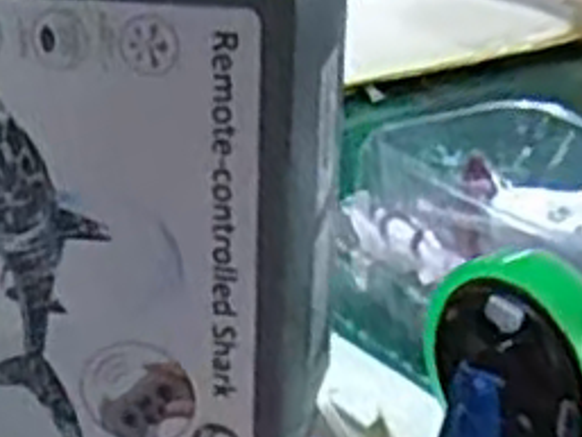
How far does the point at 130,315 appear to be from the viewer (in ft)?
1.503

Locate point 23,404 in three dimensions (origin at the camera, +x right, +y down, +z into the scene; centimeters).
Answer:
(-10.1, 7.0, 48.0)

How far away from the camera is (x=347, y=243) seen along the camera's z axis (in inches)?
30.63

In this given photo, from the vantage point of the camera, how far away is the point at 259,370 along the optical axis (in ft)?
1.497

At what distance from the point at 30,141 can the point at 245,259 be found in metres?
0.083

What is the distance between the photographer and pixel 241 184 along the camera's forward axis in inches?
16.77

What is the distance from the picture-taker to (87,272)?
45.3 cm

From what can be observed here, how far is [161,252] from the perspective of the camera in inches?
17.50

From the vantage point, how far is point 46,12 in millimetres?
415

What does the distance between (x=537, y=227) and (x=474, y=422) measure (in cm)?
20.1

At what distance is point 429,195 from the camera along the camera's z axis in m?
0.760

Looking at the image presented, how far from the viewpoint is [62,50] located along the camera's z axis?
1.373 feet

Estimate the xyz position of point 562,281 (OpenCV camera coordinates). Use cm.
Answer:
(9.3, 2.3, 46.8)

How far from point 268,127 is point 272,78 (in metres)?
0.016

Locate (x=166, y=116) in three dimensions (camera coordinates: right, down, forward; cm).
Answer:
(-4.1, -3.3, 42.1)

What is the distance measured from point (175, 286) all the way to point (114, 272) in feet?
0.074
